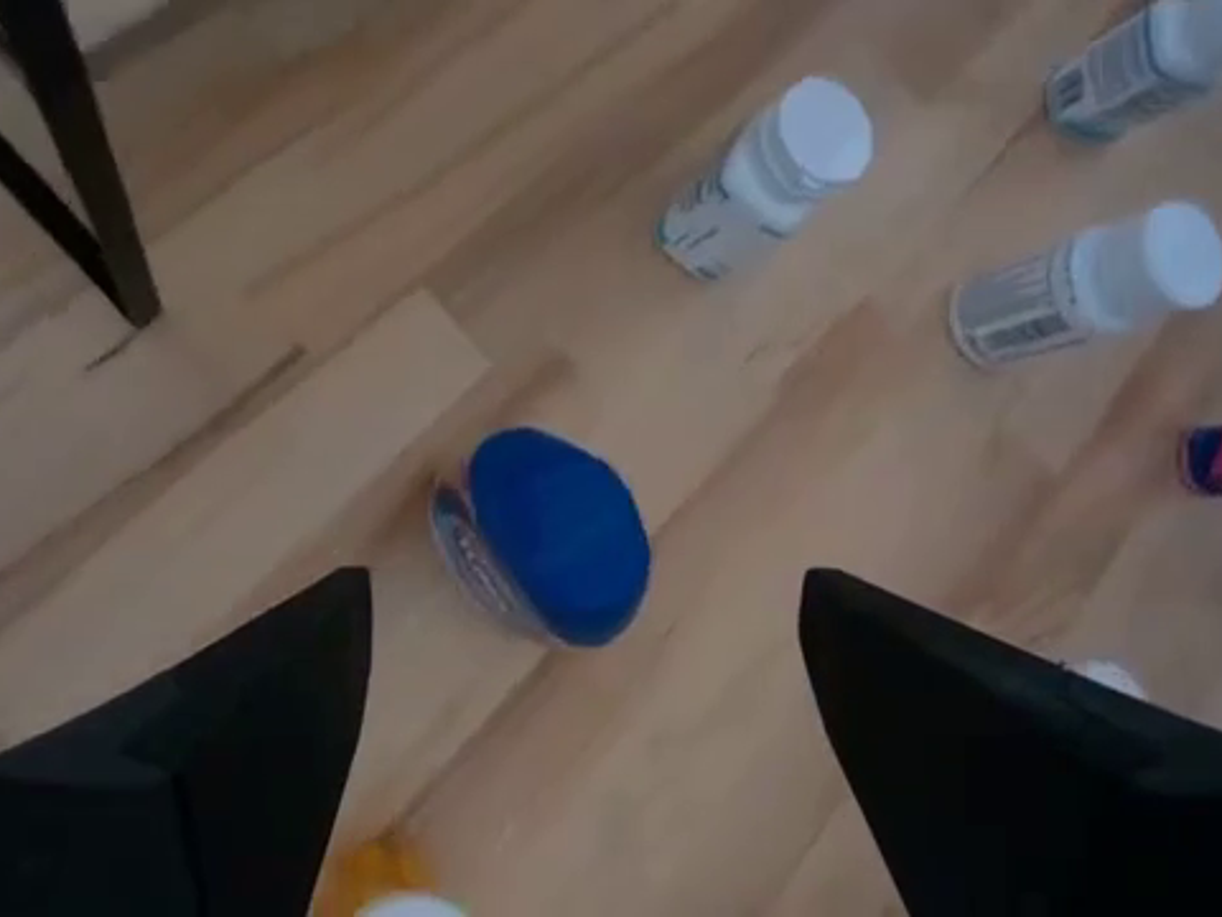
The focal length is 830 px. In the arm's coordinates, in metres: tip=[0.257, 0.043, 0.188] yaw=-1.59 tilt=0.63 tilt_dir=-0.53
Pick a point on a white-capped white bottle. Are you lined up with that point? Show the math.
White-capped white bottle: at (803, 151)
Going straight down, the gripper lands at: (366, 622)
Error right in the image ~ 0.126 m
Error up in the image ~ 0.155 m
Image right, in the arm's axes = (cos(yaw), sin(yaw)) = (cos(-1.59), sin(-1.59)) = (-0.019, -1.000)
Image up, in the arm's axes = (-sin(yaw), cos(yaw)) = (1.000, -0.019)
Move = error right * image right + error up * image up = 0.126 * (-0.019, -1.000) + 0.155 * (1.000, -0.019) = (0.153, -0.129) m
Goal = tip + move = (0.257, 0.043) + (0.153, -0.129) = (0.410, -0.086) m
Length of the move = sqrt(0.153**2 + (-0.129)**2) = 0.200 m
Lined up (within 0.02 m)? 0.200 >= 0.02, so no
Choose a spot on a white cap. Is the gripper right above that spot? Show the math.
White cap: at (1159, 255)
Going straight down, the gripper lands at: (366, 622)
Error right in the image ~ 0.278 m
Error up in the image ~ 0.136 m
Image right, in the arm's axes = (cos(yaw), sin(yaw)) = (cos(-1.59), sin(-1.59)) = (-0.019, -1.000)
Image up, in the arm's axes = (-sin(yaw), cos(yaw)) = (1.000, -0.019)
Move = error right * image right + error up * image up = 0.278 * (-0.019, -1.000) + 0.136 * (1.000, -0.019) = (0.131, -0.281) m
Goal = tip + move = (0.257, 0.043) + (0.131, -0.281) = (0.388, -0.238) m
Length of the move = sqrt(0.131**2 + (-0.281)**2) = 0.310 m
Lined up (within 0.02 m)? 0.310 >= 0.02, so no
